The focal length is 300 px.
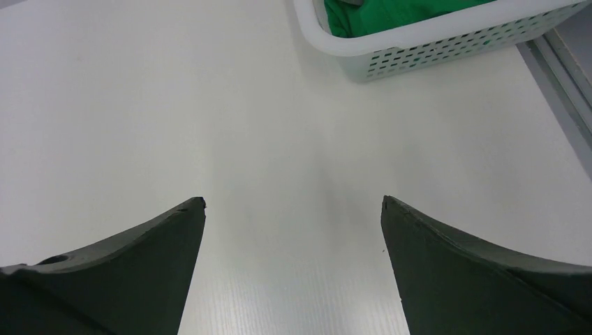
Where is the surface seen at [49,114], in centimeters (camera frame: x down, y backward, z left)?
(-6.8, -37.3, 30.7)

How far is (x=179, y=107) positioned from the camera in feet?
1.123

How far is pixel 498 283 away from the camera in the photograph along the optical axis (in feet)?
0.209

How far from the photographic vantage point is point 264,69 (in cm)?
33.8

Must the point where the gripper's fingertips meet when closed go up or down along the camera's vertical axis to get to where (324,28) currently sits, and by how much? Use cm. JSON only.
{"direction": "up", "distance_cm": 12.4}

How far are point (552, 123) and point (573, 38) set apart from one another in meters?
0.101

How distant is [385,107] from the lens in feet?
0.986

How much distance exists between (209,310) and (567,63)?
0.416 metres

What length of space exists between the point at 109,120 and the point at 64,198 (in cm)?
10.0

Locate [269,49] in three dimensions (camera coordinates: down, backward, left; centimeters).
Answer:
(-13.7, -34.6, 2.8)

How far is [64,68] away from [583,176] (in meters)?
0.581

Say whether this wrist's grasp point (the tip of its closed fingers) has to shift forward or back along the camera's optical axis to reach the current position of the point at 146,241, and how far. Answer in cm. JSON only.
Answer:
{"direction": "back", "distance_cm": 5.7}

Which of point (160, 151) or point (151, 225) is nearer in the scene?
point (151, 225)

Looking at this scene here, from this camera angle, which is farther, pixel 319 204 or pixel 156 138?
pixel 156 138

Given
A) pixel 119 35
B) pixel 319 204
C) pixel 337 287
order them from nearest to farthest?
pixel 337 287 → pixel 319 204 → pixel 119 35

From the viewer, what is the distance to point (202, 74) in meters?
0.351

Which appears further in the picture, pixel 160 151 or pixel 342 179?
pixel 160 151

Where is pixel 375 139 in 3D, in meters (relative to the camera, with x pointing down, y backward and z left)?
(-0.029, -0.292, -0.079)

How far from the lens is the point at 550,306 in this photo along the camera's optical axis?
2.10 inches

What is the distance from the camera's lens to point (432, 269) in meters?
0.094

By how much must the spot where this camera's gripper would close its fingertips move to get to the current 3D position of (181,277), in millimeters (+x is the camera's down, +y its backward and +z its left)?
(26, 31, 44)

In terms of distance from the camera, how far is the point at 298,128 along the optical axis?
309 mm

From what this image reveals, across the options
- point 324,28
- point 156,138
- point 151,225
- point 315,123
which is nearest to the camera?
point 151,225

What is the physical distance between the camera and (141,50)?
1.243 feet

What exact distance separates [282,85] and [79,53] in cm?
28.8

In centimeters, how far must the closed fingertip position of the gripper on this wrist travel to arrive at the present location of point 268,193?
14.7

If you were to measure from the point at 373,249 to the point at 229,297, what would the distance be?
13.6cm
